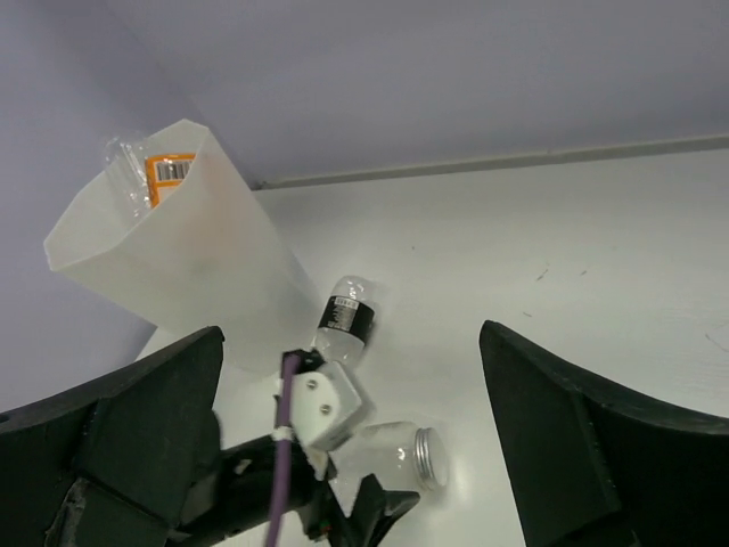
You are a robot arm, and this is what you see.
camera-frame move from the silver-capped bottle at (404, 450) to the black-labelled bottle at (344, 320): 6.5 cm left, 12.4 cm up and 8.2 cm forward
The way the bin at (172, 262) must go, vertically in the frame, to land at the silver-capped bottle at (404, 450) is down.
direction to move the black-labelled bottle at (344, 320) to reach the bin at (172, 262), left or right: left
